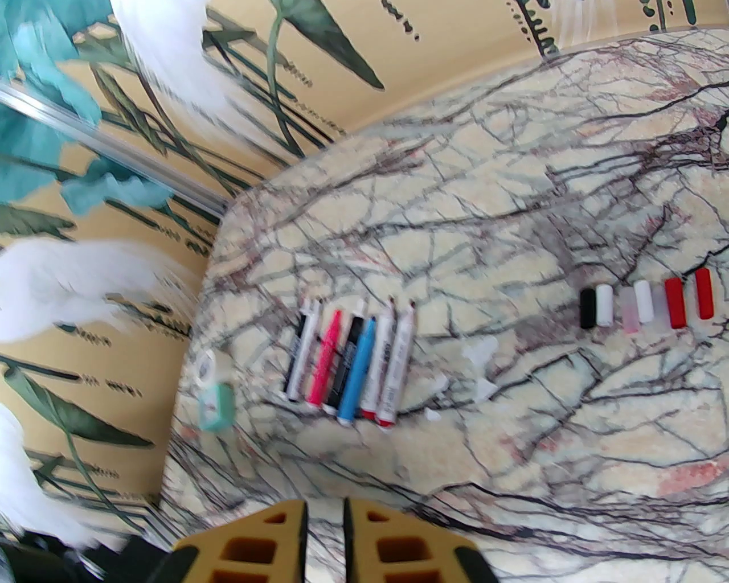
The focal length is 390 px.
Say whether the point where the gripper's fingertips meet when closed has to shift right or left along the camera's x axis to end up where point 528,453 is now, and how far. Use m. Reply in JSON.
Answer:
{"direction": "right", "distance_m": 0.159}

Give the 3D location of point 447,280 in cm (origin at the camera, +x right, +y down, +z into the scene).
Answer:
(12.0, -1.4, 37.6)

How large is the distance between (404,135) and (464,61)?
0.151 m

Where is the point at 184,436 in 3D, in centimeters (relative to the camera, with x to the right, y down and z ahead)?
(-26.5, 26.1, 63.4)

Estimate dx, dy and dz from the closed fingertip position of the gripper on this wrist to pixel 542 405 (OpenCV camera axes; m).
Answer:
(0.171, 0.041, 0.175)

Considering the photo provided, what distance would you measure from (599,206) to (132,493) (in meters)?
0.918

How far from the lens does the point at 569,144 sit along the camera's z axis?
0.315m

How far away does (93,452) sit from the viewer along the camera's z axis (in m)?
0.610

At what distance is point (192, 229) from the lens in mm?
859

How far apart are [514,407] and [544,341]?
61 mm

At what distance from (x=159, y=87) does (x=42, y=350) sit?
54.1cm

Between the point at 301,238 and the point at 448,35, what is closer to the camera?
the point at 448,35

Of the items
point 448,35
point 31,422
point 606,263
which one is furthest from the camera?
point 31,422

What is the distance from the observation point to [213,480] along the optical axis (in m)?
0.527

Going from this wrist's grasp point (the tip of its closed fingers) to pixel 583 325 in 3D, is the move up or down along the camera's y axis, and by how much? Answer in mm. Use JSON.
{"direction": "up", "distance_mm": 25}

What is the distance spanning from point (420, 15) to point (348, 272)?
0.366 metres

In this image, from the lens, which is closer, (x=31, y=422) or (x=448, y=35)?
(x=448, y=35)

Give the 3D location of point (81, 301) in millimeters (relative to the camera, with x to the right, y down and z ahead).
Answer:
(-497, 13, 650)

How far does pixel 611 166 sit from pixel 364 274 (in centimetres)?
31.6

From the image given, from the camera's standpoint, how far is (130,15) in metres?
0.401

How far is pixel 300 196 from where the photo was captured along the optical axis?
63.3 centimetres

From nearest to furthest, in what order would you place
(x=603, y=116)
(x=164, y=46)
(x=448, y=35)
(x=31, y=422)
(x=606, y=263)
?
(x=606, y=263) < (x=603, y=116) < (x=448, y=35) < (x=164, y=46) < (x=31, y=422)

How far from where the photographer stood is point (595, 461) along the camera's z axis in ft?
0.699

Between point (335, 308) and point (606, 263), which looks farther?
point (335, 308)

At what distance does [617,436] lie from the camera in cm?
20.7

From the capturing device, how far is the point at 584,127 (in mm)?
304

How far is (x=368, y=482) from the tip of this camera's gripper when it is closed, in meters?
0.300
